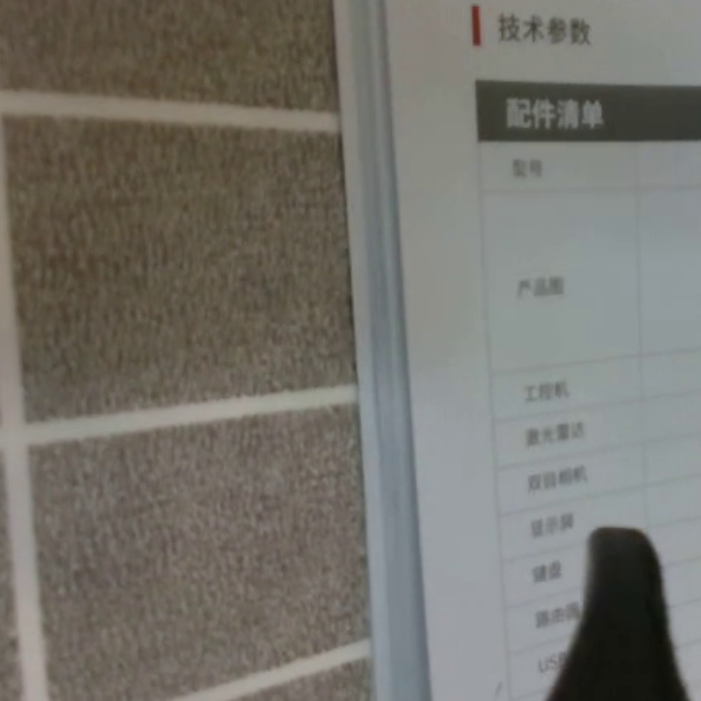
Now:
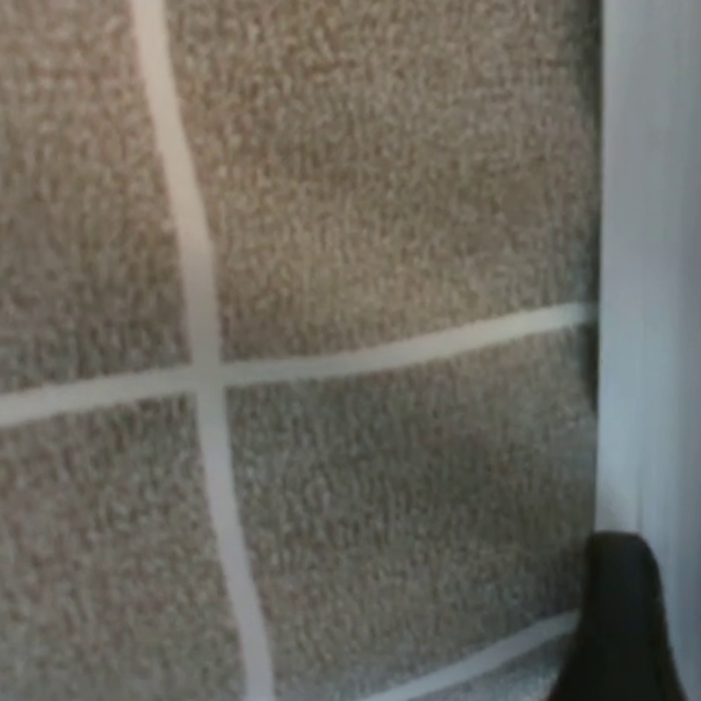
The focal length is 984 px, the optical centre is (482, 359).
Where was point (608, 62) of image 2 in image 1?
out of view
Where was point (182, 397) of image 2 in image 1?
out of view
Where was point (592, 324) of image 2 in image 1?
[334, 135]
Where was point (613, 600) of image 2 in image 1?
on the gripper
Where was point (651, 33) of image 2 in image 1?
out of view
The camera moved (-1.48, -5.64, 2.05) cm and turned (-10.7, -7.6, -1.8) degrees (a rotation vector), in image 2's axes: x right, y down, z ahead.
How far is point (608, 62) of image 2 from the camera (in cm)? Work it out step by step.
Same point in image 1: out of view, so can't triangulate
Depth ≈ 11.1 cm
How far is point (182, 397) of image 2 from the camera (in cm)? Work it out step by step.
Same point in image 1: out of view, so can't triangulate
Depth ≈ 9.9 cm
